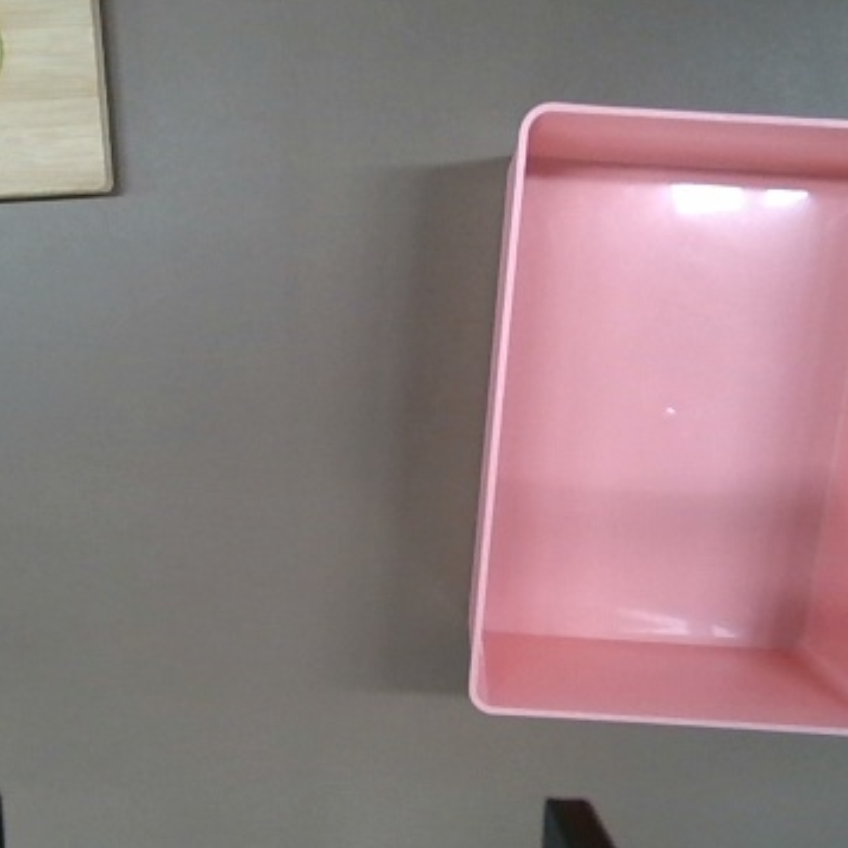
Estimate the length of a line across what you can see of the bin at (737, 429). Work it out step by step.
Real size ≈ 32.0 cm
Edge pixels: (712, 725), (765, 118)
Apparent size = √((765 - 712)² + (725 - 118)²) = 609 px
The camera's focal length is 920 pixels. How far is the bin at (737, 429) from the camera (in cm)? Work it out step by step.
Distance from the camera = focal length · real size / apparent size = 920 · 32.0 / 609 = 48.3 cm
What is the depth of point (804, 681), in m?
0.56
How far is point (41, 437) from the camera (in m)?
0.58
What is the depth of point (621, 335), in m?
0.55
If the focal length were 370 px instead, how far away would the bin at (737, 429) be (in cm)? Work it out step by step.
Distance from the camera = focal length · real size / apparent size = 370 · 32.0 / 609 = 19.4 cm
